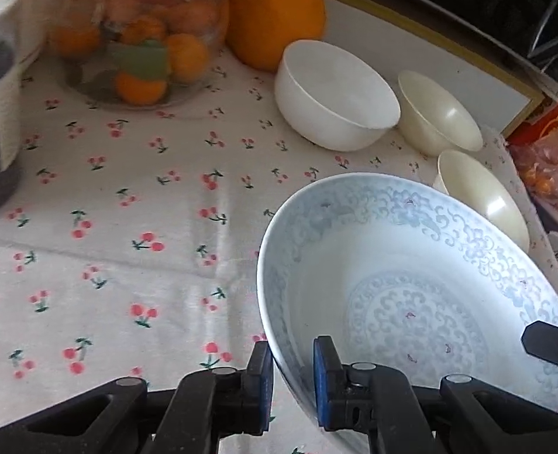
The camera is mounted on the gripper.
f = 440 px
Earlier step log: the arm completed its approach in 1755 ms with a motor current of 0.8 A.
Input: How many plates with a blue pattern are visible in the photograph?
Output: There is one plate with a blue pattern.
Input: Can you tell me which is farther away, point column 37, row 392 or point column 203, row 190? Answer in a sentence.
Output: I'd go with point column 203, row 190.
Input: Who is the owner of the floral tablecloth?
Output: The photo cannot show that.
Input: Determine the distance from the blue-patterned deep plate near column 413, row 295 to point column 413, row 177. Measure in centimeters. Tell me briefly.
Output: Just about 19.5 cm.
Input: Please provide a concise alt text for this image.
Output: A black gripper beside a blue-patterned white plate on a floral tablecloth, with white cups and orange fruit behind it.
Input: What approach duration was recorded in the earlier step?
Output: The recorded approach duration was 1755 ms.
